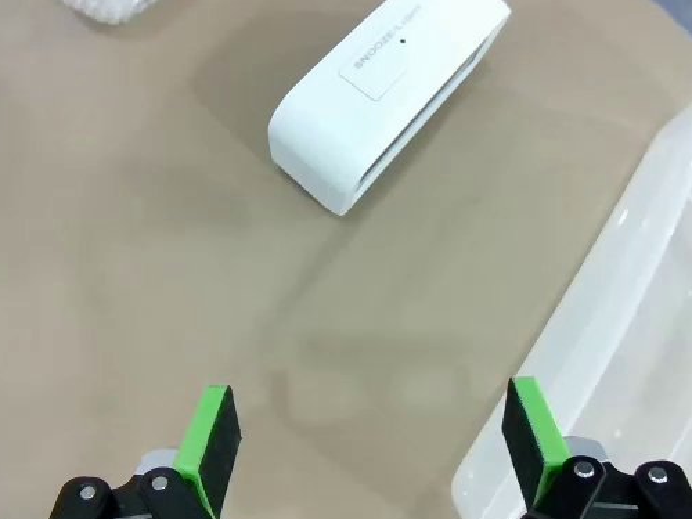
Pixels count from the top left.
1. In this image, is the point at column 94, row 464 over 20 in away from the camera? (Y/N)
N
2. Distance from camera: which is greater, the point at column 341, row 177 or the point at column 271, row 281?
point at column 271, row 281
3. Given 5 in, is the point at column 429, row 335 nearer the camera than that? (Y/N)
N
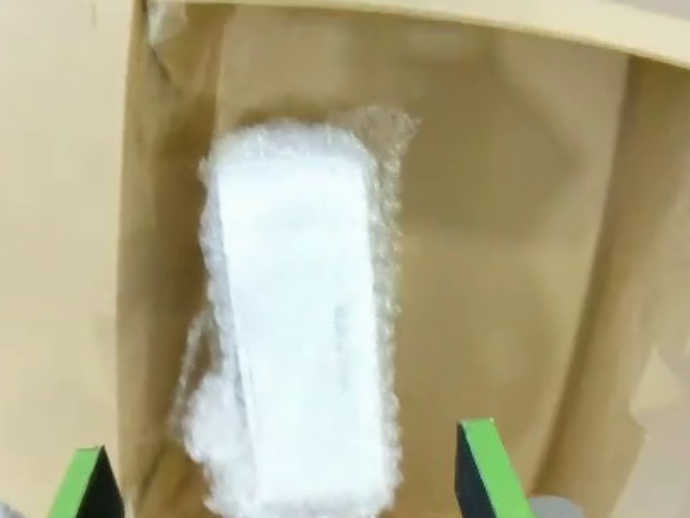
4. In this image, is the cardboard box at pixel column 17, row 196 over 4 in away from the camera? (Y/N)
Y
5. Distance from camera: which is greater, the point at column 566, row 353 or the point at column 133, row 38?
point at column 566, row 353
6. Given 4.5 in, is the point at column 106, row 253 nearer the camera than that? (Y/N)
N
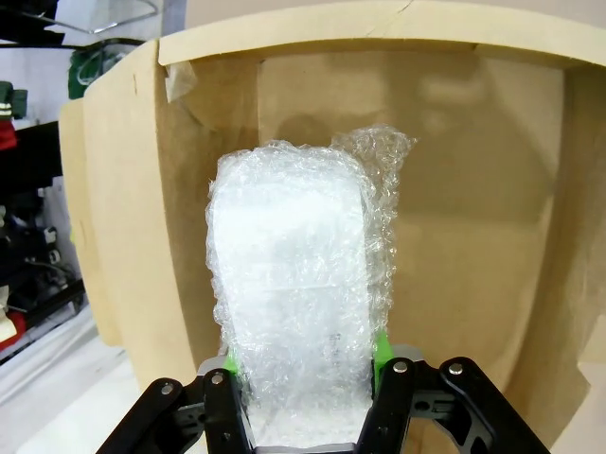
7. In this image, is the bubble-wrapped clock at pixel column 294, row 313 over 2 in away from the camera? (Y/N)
Y
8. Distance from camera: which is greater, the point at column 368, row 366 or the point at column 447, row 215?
point at column 447, row 215
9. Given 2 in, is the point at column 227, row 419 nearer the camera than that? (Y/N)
N
